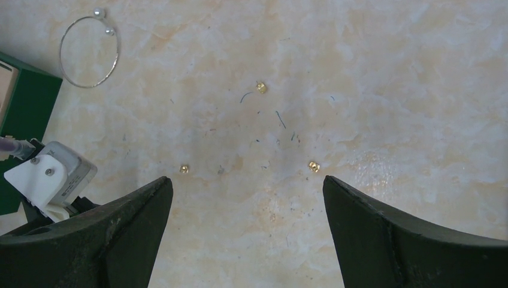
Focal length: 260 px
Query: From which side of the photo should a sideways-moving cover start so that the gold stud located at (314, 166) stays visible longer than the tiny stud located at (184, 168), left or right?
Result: left
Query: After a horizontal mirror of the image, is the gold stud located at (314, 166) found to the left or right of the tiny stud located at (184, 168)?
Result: left
